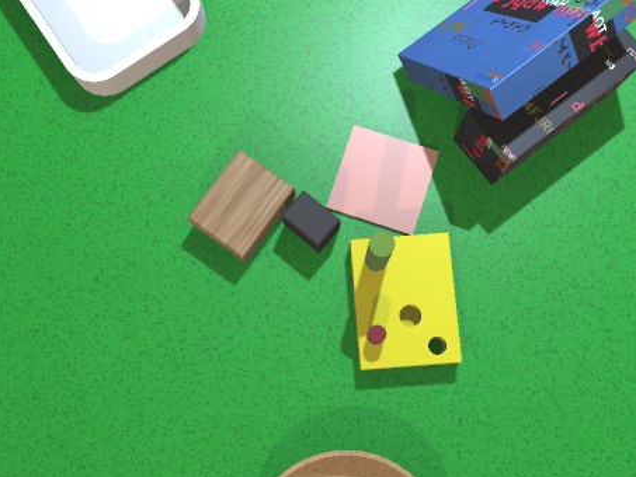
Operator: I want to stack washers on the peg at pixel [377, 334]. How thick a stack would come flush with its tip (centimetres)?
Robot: 1.4 cm
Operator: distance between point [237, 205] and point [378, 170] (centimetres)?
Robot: 9.1 cm
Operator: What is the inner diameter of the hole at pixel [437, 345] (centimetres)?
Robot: 1.1 cm
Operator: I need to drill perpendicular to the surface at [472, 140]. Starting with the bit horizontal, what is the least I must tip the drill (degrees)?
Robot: 0 degrees
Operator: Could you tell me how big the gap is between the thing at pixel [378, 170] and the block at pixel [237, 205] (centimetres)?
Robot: 2.0 cm
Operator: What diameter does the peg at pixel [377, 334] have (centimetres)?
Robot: 1.0 cm
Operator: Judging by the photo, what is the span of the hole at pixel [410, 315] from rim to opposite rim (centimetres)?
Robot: 1.3 cm
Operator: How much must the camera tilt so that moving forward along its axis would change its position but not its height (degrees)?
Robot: 79 degrees
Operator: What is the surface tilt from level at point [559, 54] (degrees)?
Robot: 42 degrees
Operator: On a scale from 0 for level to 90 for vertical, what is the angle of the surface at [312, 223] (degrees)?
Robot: 0 degrees
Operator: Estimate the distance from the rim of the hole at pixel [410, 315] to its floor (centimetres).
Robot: 1.2 cm
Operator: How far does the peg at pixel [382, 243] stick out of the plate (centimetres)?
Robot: 5.3 cm
